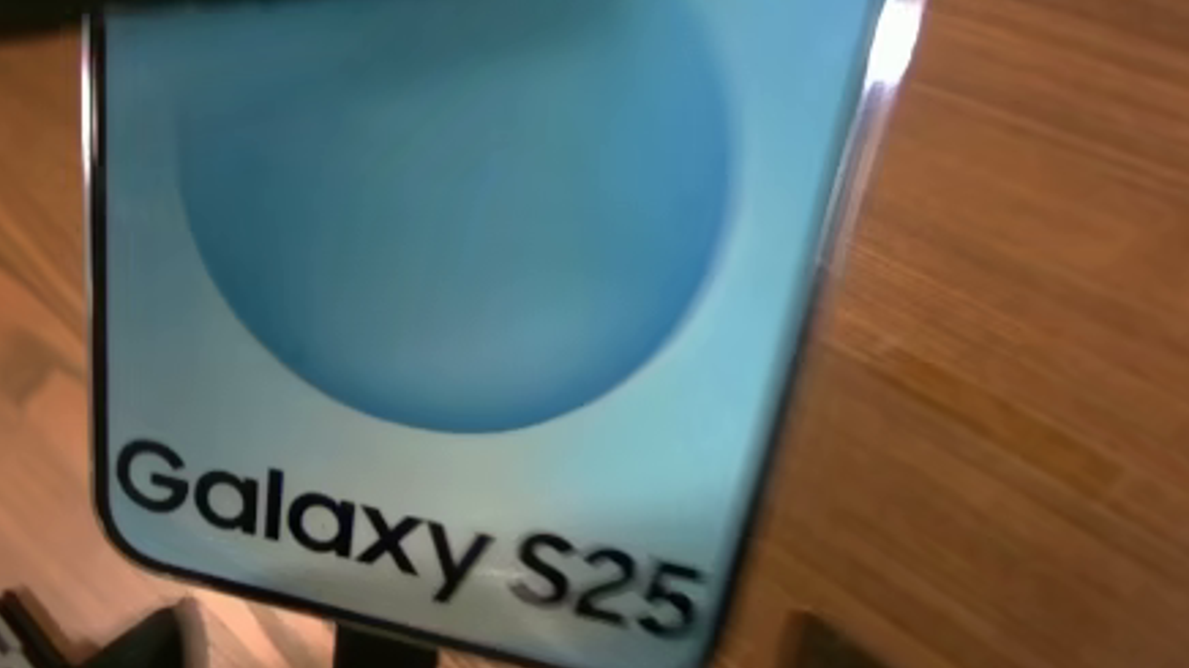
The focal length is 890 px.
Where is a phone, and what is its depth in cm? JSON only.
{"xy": [475, 184], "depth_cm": 8.0}
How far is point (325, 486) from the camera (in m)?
0.093
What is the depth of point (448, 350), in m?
0.086
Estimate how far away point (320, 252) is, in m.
0.085
